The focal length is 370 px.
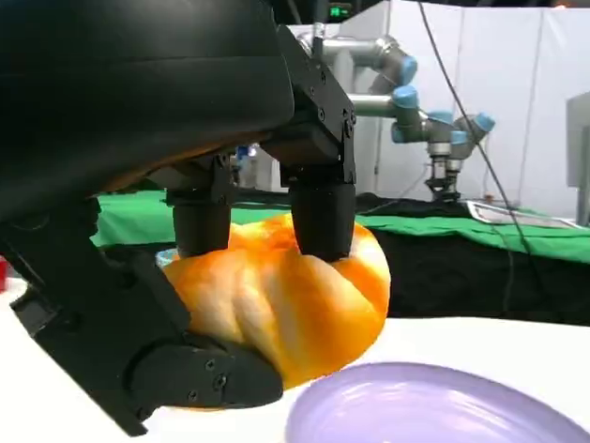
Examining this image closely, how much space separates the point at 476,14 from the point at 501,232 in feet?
5.47

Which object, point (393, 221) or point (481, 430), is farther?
point (393, 221)

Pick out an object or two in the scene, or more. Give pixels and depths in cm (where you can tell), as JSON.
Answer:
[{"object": "purple plate", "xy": [437, 413], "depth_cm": 28.3}, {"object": "bun", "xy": [281, 300]}]

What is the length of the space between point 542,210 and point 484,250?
1.49 metres

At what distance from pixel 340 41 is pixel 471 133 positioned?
2.410ft

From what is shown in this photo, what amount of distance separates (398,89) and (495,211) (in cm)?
47.3

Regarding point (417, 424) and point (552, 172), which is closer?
point (417, 424)

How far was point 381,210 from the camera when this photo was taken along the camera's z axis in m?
1.04

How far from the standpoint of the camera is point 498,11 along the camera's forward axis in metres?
1.90

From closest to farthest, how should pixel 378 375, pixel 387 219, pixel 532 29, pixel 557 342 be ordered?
pixel 378 375, pixel 557 342, pixel 387 219, pixel 532 29

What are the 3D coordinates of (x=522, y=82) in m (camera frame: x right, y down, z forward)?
(1.193, -0.733, 1.898)

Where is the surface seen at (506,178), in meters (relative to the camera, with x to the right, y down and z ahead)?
(1.124, -0.229, 1.940)

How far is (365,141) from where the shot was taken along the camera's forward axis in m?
2.01

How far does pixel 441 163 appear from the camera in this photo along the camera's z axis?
1.19m

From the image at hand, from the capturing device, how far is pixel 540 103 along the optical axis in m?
1.89

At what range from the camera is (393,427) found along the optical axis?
267mm

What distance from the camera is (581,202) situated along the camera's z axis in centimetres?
124.4

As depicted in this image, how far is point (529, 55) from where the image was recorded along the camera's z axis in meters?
1.88
